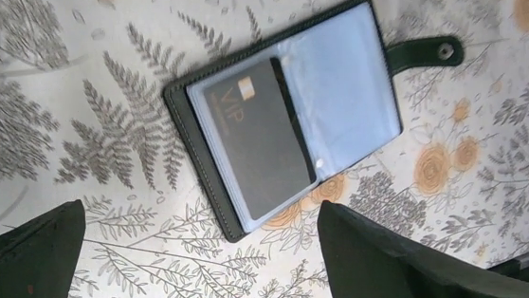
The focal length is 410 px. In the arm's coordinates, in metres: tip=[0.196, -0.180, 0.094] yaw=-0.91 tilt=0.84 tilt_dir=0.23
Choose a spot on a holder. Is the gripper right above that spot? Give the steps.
Holder: pixel (289, 128)
Where the gripper would land: (140, 176)
Offset right in the picture ≈ 0.090 m
Offset up in the picture ≈ 0.026 m
Picture right, in the arm's axes = (cos(yaw), sin(yaw)) = (cos(-0.91), sin(-0.91)) = (0.614, -0.790)
Picture up, in the arm's axes = (-sin(yaw), cos(yaw)) = (0.790, 0.614)
Move = offset right × picture right + offset up × picture up = 0.090 × (0.614, -0.790) + 0.026 × (0.790, 0.614) = (0.076, -0.055) m
New position = tip + move = (0.196, -0.180) + (0.076, -0.055) = (0.272, -0.235) m
Distance to move = √(0.076² + (-0.055)²) = 0.094 m
Lined up (within 0.02 m)? 0.094 ≥ 0.02, so no
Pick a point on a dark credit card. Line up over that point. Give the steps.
Dark credit card: pixel (256, 138)
Where the gripper would land: (140, 176)
Offset right in the picture ≈ 0.067 m
Offset up in the picture ≈ 0.021 m
Picture right, in the arm's axes = (cos(yaw), sin(yaw)) = (cos(-0.91), sin(-0.91)) = (0.614, -0.790)
Picture up, in the arm's axes = (-sin(yaw), cos(yaw)) = (0.790, 0.614)
Move = offset right × picture right + offset up × picture up = 0.067 × (0.614, -0.790) + 0.021 × (0.790, 0.614) = (0.058, -0.040) m
New position = tip + move = (0.196, -0.180) + (0.058, -0.040) = (0.254, -0.220) m
Distance to move = √(0.058² + (-0.040)²) = 0.070 m
Lined up before moving (within 0.02 m)? 0.070 ≥ 0.02, so no
